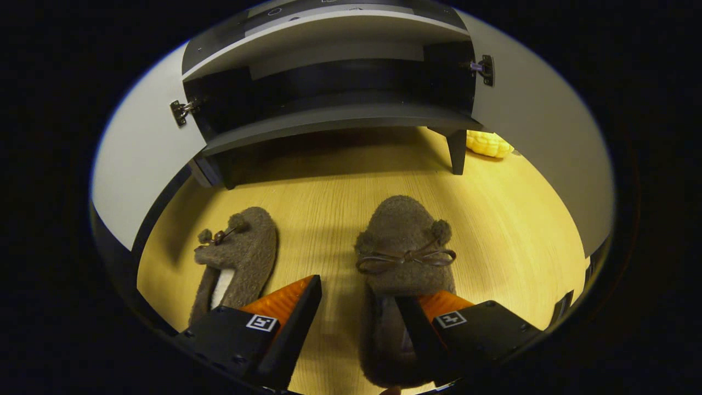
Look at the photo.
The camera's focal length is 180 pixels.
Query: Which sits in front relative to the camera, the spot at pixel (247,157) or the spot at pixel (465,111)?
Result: the spot at pixel (465,111)
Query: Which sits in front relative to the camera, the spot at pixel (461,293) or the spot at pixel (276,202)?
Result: the spot at pixel (461,293)
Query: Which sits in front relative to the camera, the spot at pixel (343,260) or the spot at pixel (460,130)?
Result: the spot at pixel (343,260)
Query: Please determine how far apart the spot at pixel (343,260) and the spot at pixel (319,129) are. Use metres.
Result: 0.189 m
